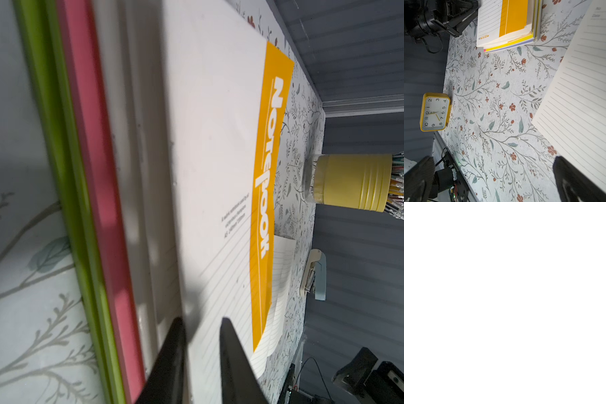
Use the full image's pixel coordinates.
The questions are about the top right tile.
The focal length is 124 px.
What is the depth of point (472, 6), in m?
0.279
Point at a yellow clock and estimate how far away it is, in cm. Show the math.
Pixel: (435, 111)
Edges: (433, 131), (438, 93)
Size in the image = sqrt((438 - 433)**2 + (131 - 93)**2) = 38 px
Real size ~ 15.5 cm
Distance = focal length * real size / size in the image = 124 * 15.5 / 38 = 50.6 cm
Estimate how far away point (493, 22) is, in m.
0.253
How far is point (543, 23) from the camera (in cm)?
22.9
